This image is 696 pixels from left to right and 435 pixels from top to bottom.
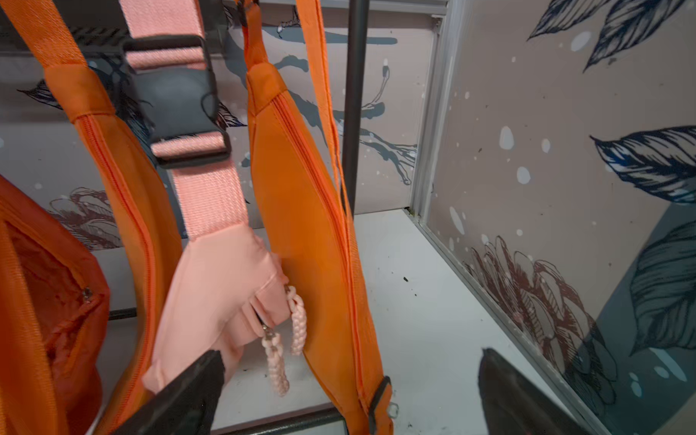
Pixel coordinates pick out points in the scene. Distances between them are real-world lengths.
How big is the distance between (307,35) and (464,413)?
0.378m

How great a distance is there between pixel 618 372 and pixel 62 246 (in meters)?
0.594

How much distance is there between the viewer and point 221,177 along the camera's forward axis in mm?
172

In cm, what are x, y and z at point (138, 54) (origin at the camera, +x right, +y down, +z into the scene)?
(-11.2, -8.2, 13.8)

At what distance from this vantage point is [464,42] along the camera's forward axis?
47.1 centimetres

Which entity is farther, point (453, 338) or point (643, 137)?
point (453, 338)

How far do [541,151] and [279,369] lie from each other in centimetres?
40.0

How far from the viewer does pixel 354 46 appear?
19.5 centimetres

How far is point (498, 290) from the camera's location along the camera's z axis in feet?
1.548

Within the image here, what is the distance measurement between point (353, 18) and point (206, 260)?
7.55 inches

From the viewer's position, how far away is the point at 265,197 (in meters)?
0.308

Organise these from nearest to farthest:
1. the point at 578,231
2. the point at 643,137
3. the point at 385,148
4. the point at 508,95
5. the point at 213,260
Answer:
1. the point at 213,260
2. the point at 643,137
3. the point at 578,231
4. the point at 508,95
5. the point at 385,148

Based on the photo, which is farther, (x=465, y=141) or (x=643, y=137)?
(x=465, y=141)

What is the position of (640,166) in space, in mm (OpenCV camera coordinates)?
(282, -46, 246)

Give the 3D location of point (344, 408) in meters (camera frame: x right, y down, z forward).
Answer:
(-0.003, 0.139, 0.203)

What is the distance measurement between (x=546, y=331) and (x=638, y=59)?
337 mm

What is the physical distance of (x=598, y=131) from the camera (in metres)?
0.275

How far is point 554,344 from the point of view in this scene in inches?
15.00

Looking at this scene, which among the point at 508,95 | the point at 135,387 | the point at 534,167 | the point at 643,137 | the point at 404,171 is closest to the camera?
the point at 135,387

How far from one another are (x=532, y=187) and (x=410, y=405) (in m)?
0.316

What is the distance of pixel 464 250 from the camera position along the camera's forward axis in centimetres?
55.7

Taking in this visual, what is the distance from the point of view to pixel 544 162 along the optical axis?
1.118ft

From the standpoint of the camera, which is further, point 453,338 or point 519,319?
point 519,319
